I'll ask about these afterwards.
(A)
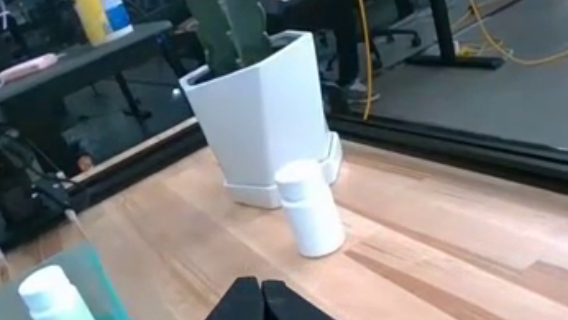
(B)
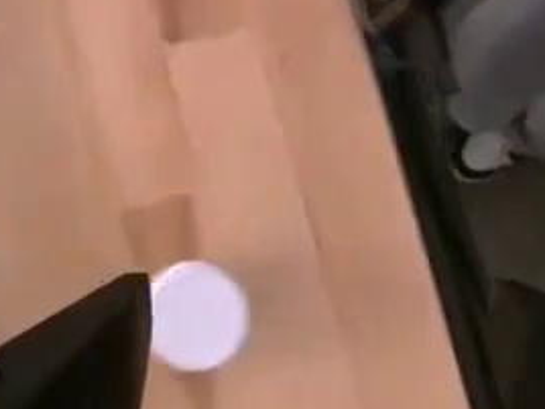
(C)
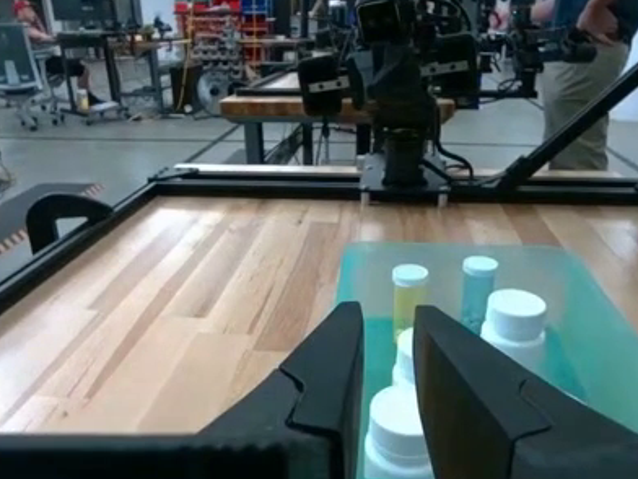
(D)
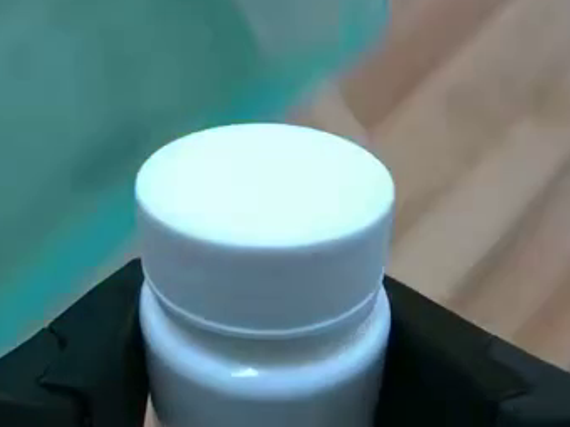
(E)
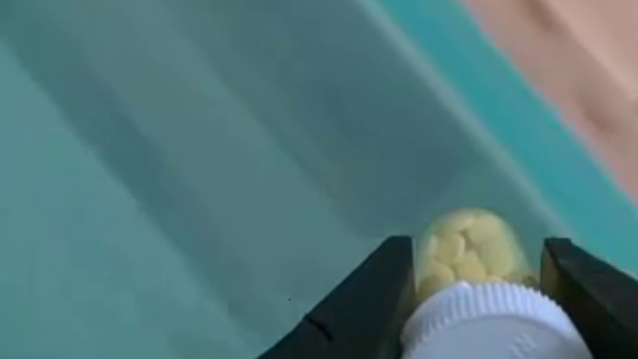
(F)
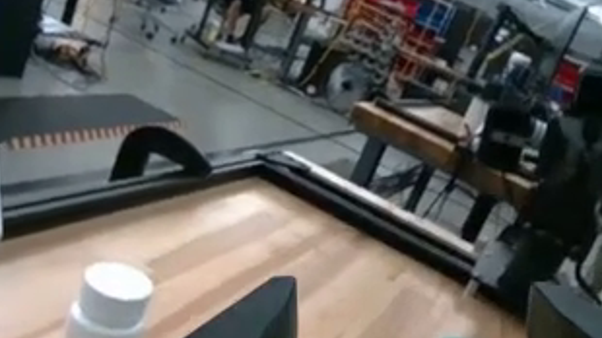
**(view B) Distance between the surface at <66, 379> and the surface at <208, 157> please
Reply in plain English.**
The distance of the surface at <66, 379> from the surface at <208, 157> is about 0.25m.

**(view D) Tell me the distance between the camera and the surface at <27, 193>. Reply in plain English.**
The distance from the camera to the surface at <27, 193> comes out to 0.19m.

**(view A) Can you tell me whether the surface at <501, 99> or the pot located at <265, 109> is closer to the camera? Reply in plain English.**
Of the surface at <501, 99> and the pot located at <265, 109>, nearest the camera position is the pot located at <265, 109>.

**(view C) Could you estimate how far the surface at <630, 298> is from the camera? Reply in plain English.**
From the lens, the surface at <630, 298> is about 0.48m away.

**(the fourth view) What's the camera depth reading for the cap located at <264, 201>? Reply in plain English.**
The cap located at <264, 201> sits 0.07m from the camera.

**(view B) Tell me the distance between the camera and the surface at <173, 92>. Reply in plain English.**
In camera coordinates, the surface at <173, 92> has a depth of 0.32m.

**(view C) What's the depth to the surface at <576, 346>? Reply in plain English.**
The distance from the camera to the surface at <576, 346> is 0.39m.

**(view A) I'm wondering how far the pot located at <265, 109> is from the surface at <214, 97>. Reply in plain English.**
Between the surface at <214, 97> and the pot located at <265, 109>, the distance is 0.05m.

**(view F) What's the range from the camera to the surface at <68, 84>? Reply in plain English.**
The surface at <68, 84> appears at a camera distance of 3.98m.

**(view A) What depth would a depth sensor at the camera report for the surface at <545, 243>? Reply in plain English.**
The surface at <545, 243> is at a depth of 0.37m.

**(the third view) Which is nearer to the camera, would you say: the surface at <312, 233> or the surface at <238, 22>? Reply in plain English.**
Of the two, the surface at <312, 233> and the surface at <238, 22>, the one nearest the camera is the surface at <312, 233>.

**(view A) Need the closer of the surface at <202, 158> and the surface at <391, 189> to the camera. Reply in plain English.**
Of the surface at <202, 158> and the surface at <391, 189>, the one in front from the camera's view is the surface at <391, 189>.

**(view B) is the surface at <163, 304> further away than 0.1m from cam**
yes

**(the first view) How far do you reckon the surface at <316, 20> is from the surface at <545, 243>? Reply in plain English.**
The segment joining the surface at <316, 20> and the surface at <545, 243> has a length of 2.65m.

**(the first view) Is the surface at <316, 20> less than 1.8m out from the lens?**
no

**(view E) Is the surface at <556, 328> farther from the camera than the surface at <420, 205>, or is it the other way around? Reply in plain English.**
From the camera's viewpoint, the farther of the surface at <556, 328> and the surface at <420, 205> is the surface at <420, 205>.

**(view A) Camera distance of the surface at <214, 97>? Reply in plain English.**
The depth of the surface at <214, 97> is 0.50m.

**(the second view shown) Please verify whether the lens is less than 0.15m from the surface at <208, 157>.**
no

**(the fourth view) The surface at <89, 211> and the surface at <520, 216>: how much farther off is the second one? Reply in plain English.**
The camera's distance to the surface at <520, 216> is greater than its distance to the surface at <89, 211> by 0.12m.

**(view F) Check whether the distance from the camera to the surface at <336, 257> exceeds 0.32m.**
yes

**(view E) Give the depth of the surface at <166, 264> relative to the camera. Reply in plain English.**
The camera is separated from the surface at <166, 264> by 0.21m.

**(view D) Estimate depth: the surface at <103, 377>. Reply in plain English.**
The distance between the lens and the surface at <103, 377> is 0.06m.

